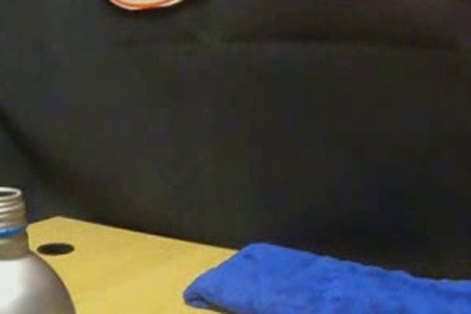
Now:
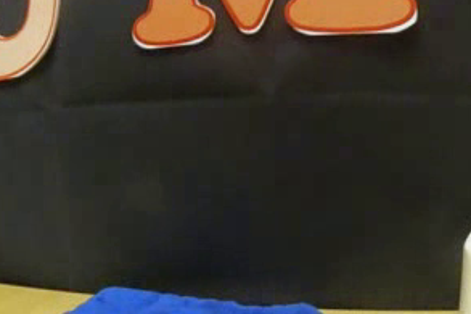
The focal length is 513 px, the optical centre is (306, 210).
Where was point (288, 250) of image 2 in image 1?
[470, 222]
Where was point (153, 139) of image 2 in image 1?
[333, 87]
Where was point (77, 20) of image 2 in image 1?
out of view
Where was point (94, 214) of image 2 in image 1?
[249, 164]
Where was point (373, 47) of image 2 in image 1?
out of view
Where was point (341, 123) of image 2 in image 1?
out of view
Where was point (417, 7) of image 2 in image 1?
out of view
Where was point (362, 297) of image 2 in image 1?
out of view
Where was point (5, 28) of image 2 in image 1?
out of view
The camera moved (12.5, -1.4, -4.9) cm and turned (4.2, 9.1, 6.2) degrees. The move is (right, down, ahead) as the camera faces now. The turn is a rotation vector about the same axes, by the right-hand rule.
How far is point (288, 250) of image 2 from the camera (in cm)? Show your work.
Same point in image 1: (470, 222)
Lens distortion: too large to triangulate
Estimated depth ≈ 65.4 cm
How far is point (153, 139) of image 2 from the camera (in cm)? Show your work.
Same point in image 1: (333, 87)
Lens distortion: too large to triangulate
Estimated depth ≈ 66.3 cm
